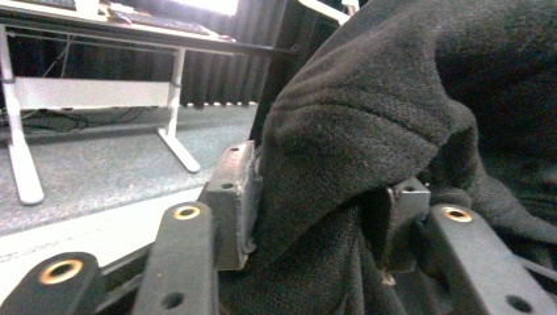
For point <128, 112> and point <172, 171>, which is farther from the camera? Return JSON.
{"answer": "point <128, 112>"}
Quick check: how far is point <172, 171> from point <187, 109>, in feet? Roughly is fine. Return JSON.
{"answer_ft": 3}
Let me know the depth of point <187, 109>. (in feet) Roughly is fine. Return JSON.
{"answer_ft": 8}
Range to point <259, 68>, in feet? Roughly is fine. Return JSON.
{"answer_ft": 8}
